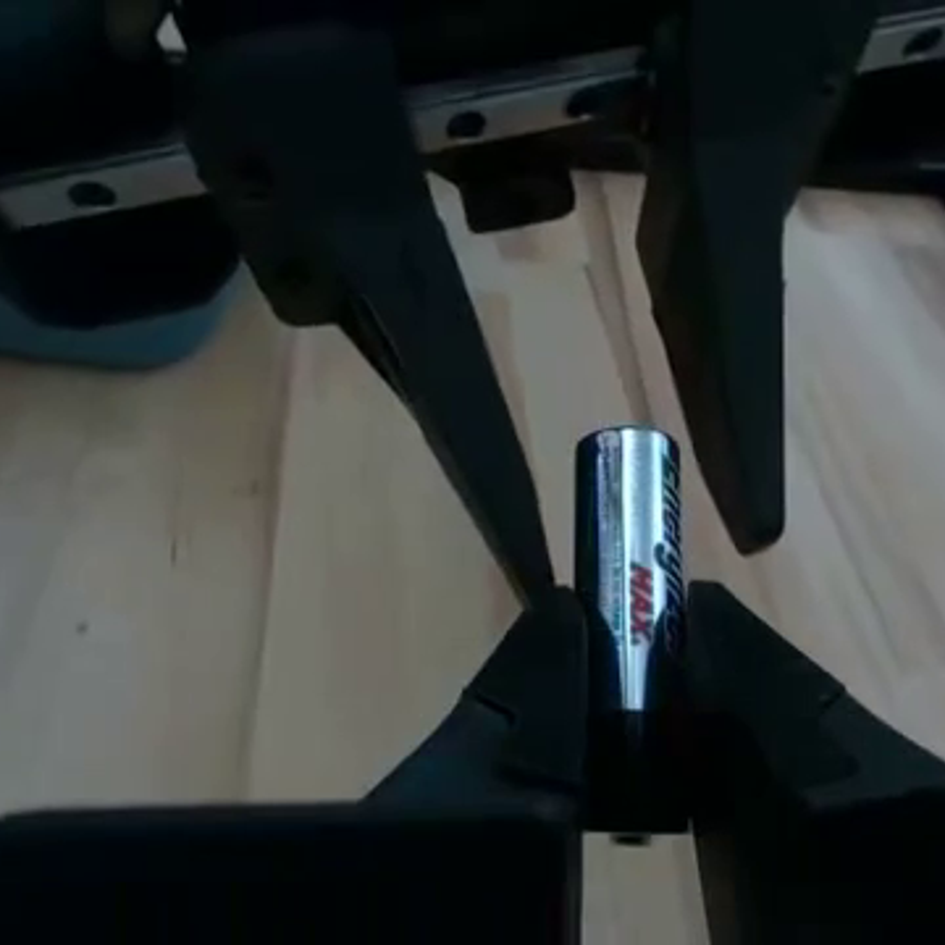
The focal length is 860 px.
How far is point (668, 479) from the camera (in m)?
0.112
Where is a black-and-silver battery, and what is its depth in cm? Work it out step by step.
Position in the image: (633, 591)
Opposite edges: (631, 429), (631, 836)
Span in the image = 836 - 429 = 407 px
Real span ~ 4.9 cm
Depth = focal length * real span / span in the image = 860 * 4.9 / 407 = 10.4 cm
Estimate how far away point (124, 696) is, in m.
0.238
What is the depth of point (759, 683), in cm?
7.7
